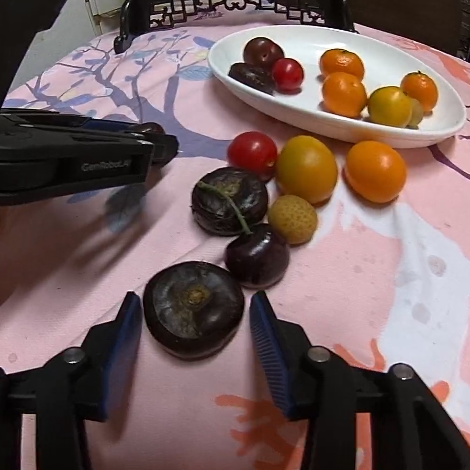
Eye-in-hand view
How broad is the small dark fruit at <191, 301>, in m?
around 0.040 m
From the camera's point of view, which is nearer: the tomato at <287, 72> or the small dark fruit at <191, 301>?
the small dark fruit
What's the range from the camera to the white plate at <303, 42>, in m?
around 0.300 m
